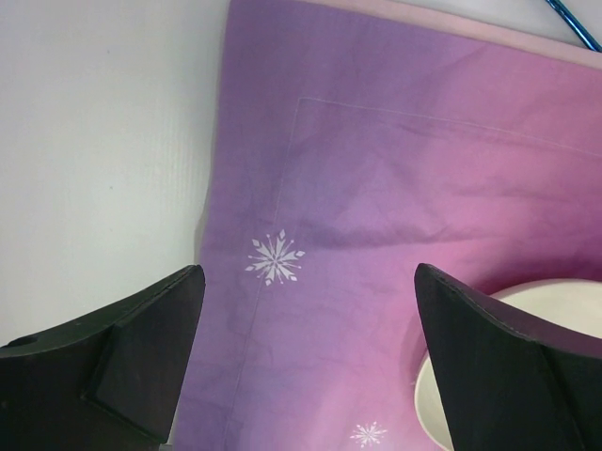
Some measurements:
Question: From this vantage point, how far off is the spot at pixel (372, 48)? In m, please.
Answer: 0.214 m

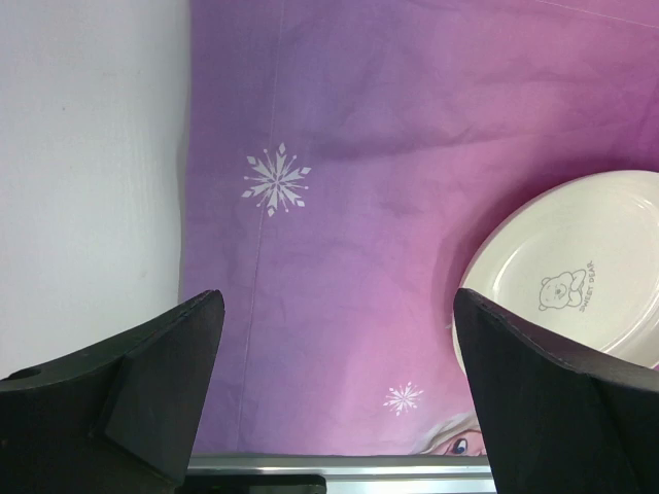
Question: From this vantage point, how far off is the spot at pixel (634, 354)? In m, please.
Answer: 0.323 m

